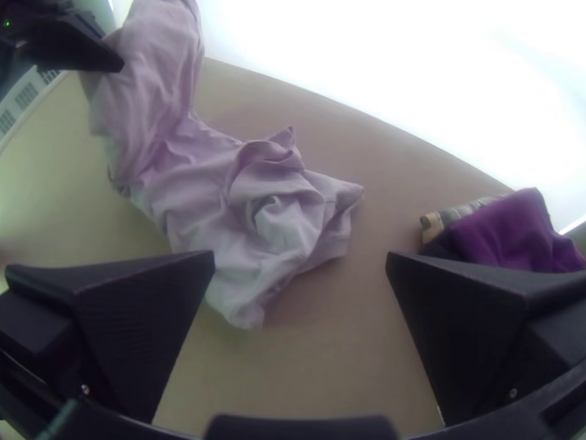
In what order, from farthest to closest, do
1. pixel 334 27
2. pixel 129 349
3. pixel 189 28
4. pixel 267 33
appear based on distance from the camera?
pixel 267 33 → pixel 334 27 → pixel 189 28 → pixel 129 349

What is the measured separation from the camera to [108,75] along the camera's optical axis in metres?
0.185

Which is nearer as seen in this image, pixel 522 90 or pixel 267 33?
pixel 522 90

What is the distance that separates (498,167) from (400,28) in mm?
424

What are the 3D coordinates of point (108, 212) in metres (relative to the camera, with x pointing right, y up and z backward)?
(-0.286, 0.004, -0.366)

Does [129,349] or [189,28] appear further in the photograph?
[189,28]

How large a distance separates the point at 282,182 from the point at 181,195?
0.391ft

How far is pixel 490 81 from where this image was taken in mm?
410

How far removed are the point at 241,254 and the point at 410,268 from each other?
22.1 cm

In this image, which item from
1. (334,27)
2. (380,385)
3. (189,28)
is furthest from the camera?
(334,27)

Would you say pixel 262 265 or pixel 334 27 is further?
pixel 334 27

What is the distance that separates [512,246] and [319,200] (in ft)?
0.763

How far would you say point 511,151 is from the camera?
1.649 feet

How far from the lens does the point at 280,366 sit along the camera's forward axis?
29.4 cm

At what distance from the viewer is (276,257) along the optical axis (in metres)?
0.268

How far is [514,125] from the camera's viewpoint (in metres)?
0.448

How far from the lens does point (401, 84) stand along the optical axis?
1.782 feet

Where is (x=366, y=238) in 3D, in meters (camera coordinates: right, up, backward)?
(0.095, -0.025, -0.354)

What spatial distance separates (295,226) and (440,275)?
0.719 ft

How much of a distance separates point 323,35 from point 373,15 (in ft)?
0.449

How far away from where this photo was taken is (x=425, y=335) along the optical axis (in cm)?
7.8

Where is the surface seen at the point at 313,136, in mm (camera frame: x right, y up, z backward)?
(32, 128, -416)

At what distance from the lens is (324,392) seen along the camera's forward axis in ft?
0.922
